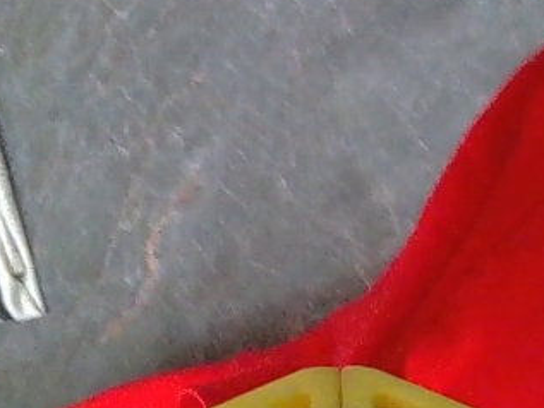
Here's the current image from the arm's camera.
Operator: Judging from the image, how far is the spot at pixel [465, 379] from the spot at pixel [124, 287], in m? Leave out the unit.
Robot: 0.247
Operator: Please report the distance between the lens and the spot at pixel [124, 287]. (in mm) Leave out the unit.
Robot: 444
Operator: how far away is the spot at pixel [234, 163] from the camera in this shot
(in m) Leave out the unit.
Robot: 0.345
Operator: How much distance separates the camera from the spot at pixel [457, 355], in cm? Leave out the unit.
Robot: 26.6
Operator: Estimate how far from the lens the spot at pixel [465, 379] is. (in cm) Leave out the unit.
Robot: 26.5
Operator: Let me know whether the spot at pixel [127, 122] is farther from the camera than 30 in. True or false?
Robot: false
